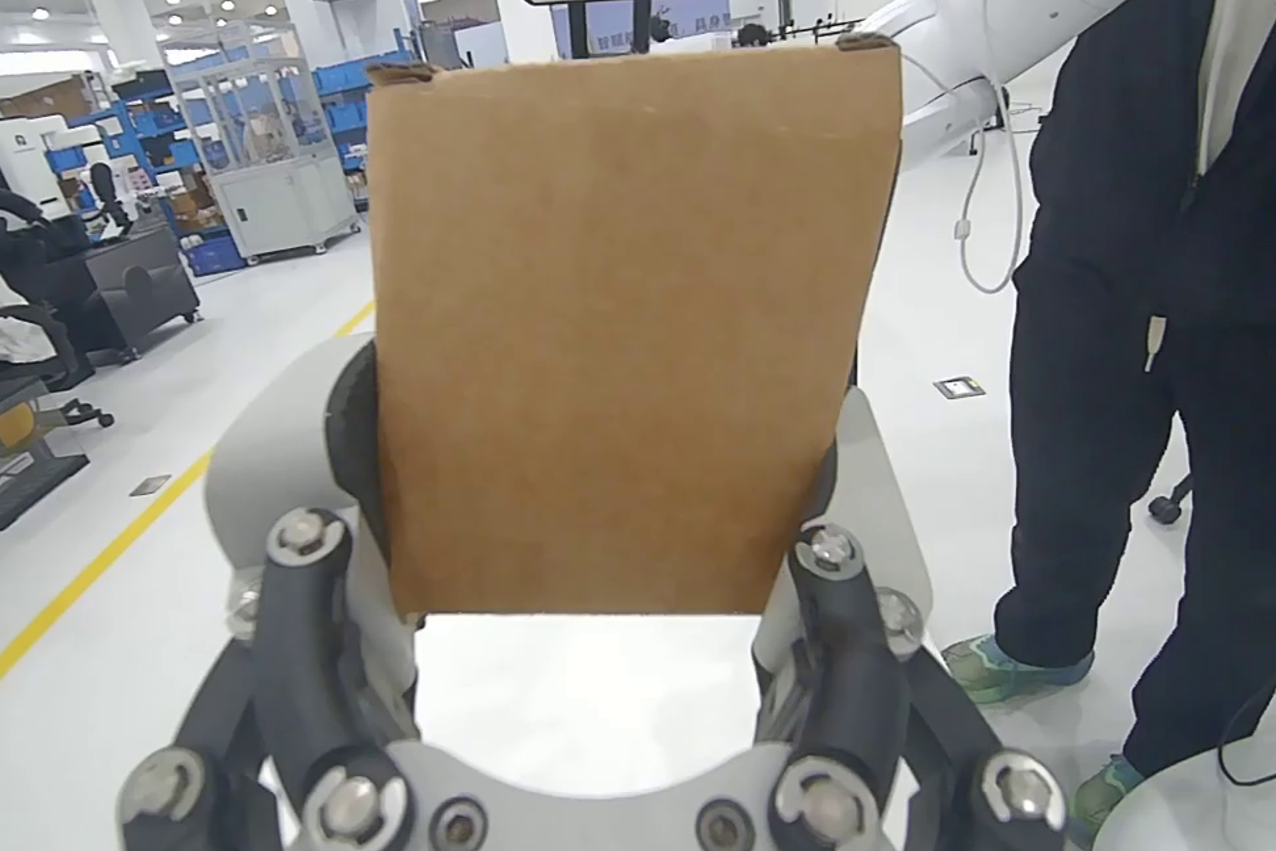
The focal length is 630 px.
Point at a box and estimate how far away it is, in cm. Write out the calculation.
Position in the image: (622, 264)
Opposite edges: (377, 343), (858, 326)
Apparent size = sqrt((858 - 377)^2 + (343 - 326)^2) = 481 px
True size: about 8.2 cm
Distance from the camera = focal length * true size / apparent size = 630 * 8.2 / 481 = 10.7 cm
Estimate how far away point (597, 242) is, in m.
0.102
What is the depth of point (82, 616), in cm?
174.7
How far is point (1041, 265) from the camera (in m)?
0.755
